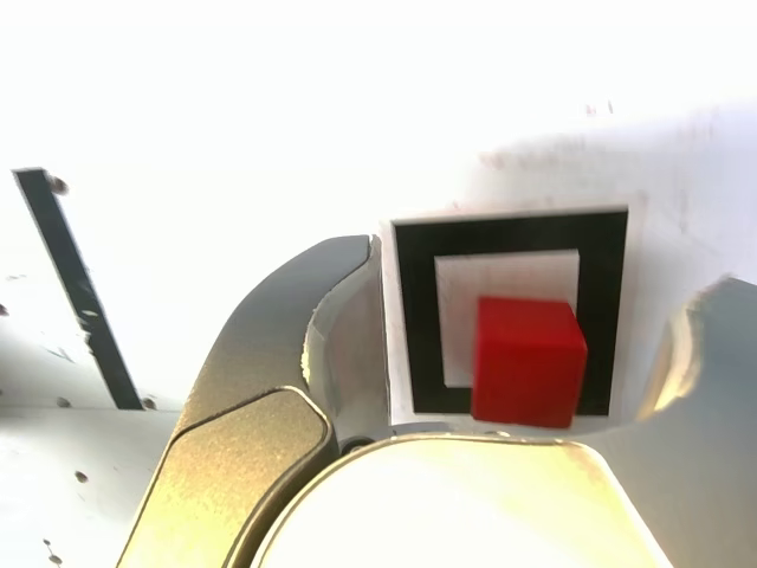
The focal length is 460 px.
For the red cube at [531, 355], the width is 0.041 m.
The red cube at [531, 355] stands 0.039 m high.
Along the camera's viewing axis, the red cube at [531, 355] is 0.178 m out.
